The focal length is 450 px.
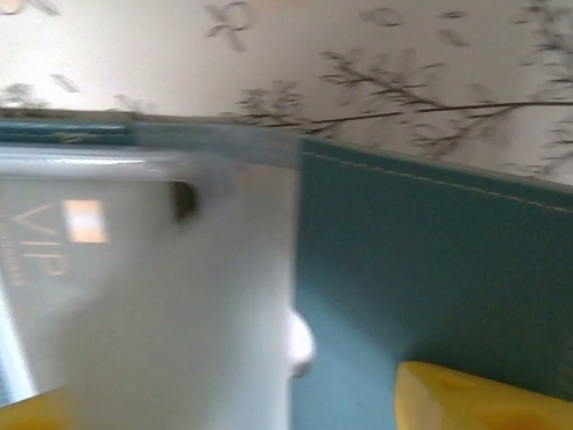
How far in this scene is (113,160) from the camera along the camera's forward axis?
4.04 inches

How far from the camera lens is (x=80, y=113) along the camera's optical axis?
106 millimetres

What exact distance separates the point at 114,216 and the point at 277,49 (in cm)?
5.4

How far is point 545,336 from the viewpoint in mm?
81

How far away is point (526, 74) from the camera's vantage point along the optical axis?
94mm

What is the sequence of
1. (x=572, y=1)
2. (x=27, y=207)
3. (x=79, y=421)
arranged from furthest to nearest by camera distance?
1. (x=27, y=207)
2. (x=572, y=1)
3. (x=79, y=421)

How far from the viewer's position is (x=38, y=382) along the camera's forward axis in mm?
133

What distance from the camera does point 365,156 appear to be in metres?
0.09

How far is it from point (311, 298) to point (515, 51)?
0.07m

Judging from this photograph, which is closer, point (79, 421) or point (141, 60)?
point (79, 421)

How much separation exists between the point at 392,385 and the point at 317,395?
25mm

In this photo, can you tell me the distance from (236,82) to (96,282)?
61 mm

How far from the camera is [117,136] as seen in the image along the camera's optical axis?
10.4 cm

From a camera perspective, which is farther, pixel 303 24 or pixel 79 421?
pixel 303 24

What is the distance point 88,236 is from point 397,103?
0.262 ft

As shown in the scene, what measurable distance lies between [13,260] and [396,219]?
100mm

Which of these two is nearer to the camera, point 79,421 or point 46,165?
point 79,421

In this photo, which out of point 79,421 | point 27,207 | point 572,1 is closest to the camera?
point 79,421

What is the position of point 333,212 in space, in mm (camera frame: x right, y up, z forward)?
(10, 1, 97)

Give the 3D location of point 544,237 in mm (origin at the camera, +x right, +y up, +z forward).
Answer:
(43, -4, 77)

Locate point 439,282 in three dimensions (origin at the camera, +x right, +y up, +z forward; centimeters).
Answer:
(2.9, -1.3, 8.8)

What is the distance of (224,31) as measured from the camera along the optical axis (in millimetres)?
96

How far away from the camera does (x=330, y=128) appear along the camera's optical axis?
0.336ft
